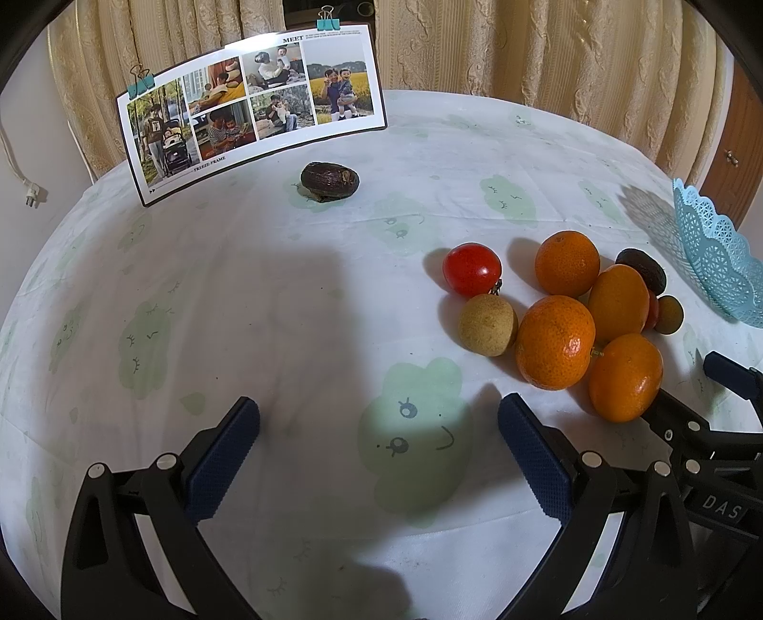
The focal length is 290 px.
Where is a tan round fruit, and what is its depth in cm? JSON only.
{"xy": [489, 324], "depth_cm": 11.2}
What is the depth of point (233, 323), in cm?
14.1
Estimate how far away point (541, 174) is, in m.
0.236
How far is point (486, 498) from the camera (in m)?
0.090
